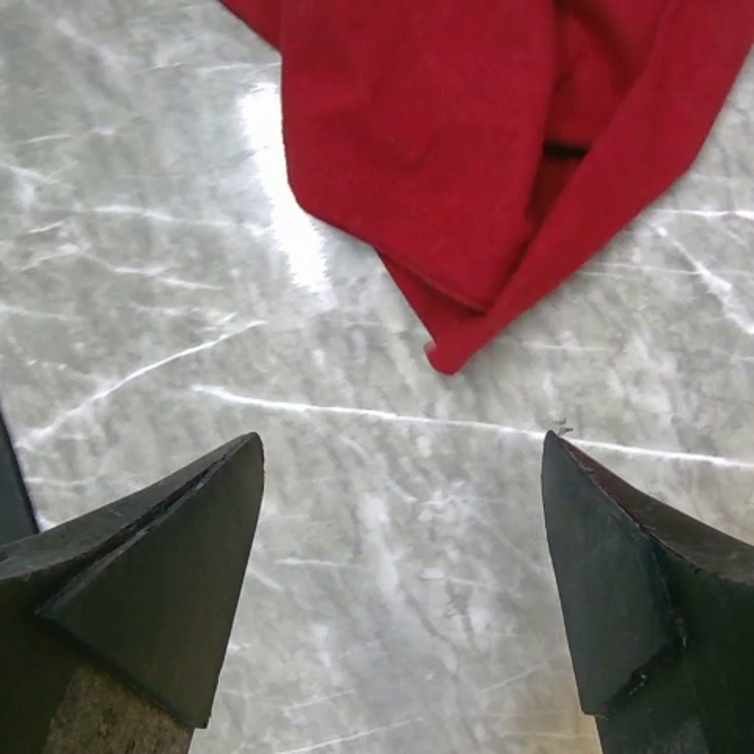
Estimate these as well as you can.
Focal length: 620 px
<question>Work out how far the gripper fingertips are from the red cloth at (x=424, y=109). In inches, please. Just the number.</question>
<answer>6.2</answer>
